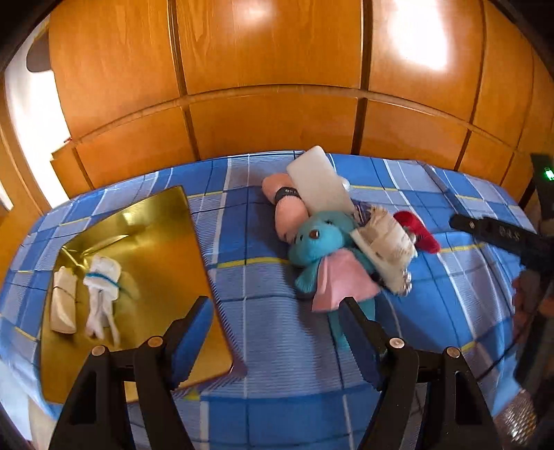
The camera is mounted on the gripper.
Query: Distance of the spot at pixel (234, 397) from the lens? Reply in plain English.
Result: It's roughly 6.0 inches from the lens.
Query: Depth of the spot at pixel (247, 173) from the viewer? Reply in plain English.
Result: Somewhere near 14.9 inches.
Query: What's the depth to the spot at pixel (248, 84)? Reply in plain English.
Result: Roughly 12.9 inches.
Query: distance the spot at pixel (248, 84) and the spot at pixel (273, 366)
Reply in plain English.
Result: Best guess: 17.8 inches.
Query: Of the spot at pixel (346, 379) and the spot at pixel (407, 245), which has the smaller depth? Reply in plain English.
Result: Pretty sure it's the spot at pixel (346, 379).
Query: Estimate the camera's range to the spot at pixel (273, 366). Reply in plain English.
Result: Its depth is about 6.8 inches.
Query: How far is the spot at pixel (447, 330) to the spot at pixel (407, 245)? Reply in plain English.
Result: Around 4.8 inches.
Query: Let me know the depth of the spot at pixel (447, 330). Reply in plain English.
Result: I'd say 6.8 inches.
